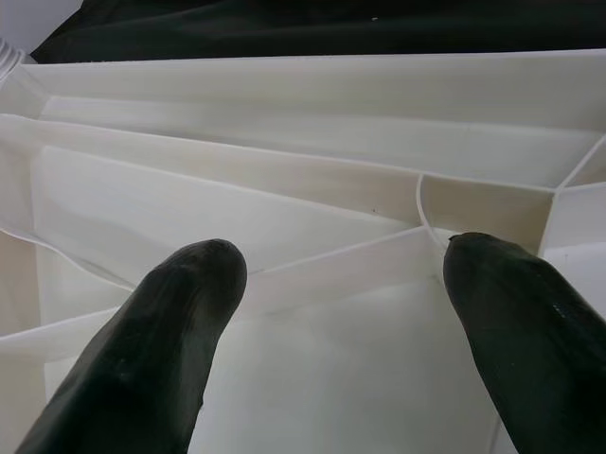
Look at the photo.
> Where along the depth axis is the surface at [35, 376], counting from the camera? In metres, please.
0.186 m.
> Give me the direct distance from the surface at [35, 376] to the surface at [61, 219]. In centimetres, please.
10.7 cm.
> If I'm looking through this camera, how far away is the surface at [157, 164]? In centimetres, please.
23.6 cm.
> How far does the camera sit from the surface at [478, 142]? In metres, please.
0.160 m.
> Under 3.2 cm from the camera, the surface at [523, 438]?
No.
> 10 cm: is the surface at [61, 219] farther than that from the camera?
Yes.
